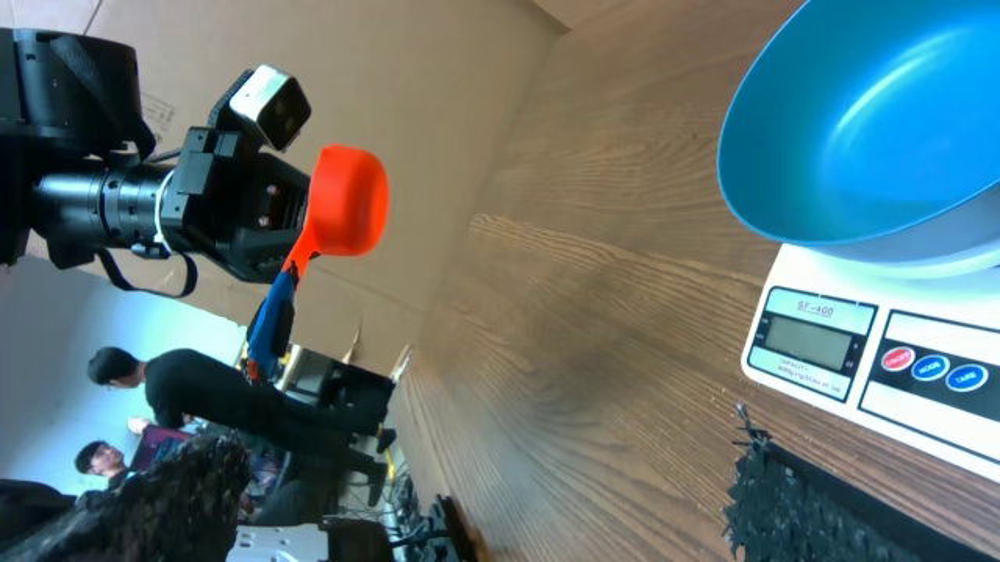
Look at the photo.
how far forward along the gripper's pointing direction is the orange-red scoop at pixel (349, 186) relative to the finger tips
Around 19.2 centimetres forward.

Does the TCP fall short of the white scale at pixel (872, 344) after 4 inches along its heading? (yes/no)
yes

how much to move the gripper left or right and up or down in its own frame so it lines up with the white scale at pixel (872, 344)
Move 19.8 centimetres to the right and 7.1 centimetres down.

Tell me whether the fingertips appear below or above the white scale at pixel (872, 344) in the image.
The fingertips appear below the white scale at pixel (872, 344) in the image.

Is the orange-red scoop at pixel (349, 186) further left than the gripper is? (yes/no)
yes

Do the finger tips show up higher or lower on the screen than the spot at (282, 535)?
The finger tips are higher in the picture.

